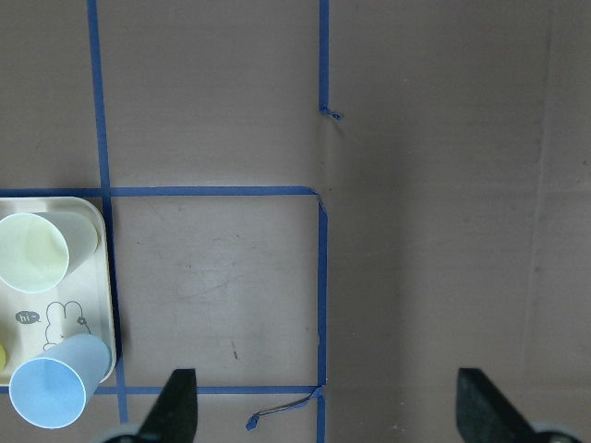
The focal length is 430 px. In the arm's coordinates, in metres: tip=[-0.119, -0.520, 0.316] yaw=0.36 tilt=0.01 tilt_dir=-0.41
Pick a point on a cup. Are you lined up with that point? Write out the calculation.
Cup: pixel (52, 387)
Spot straight below the gripper: (309, 240)
Gap right in the picture ≈ -0.286 m
Gap up in the picture ≈ -0.151 m
Picture right, in the arm's axes = (cos(yaw), sin(yaw)) = (cos(0.36), sin(0.36)) = (0.936, 0.352)
Picture up, in the arm's axes = (-sin(yaw), cos(yaw)) = (-0.352, 0.936)
Move = gap right × picture right + gap up × picture up = -0.286 × (0.936, 0.352) + (-0.151) × (-0.352, 0.936) = (-0.215, -0.242) m
Target = tip + move = (-0.119, -0.520) + (-0.215, -0.242) = (-0.334, -0.762) m
Length of the move = √((-0.215)² + (-0.242)²) = 0.324 m
Lined up (within 0.02 m)? 0.324 ≥ 0.02, so no
